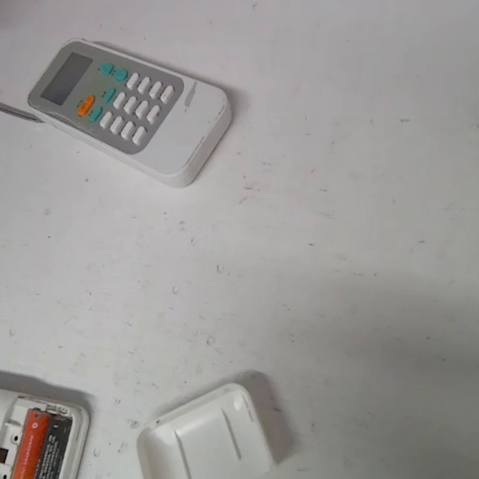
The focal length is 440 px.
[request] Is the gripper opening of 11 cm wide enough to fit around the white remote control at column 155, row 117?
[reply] Yes.
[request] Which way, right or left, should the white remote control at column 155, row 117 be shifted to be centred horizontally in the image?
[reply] Right.
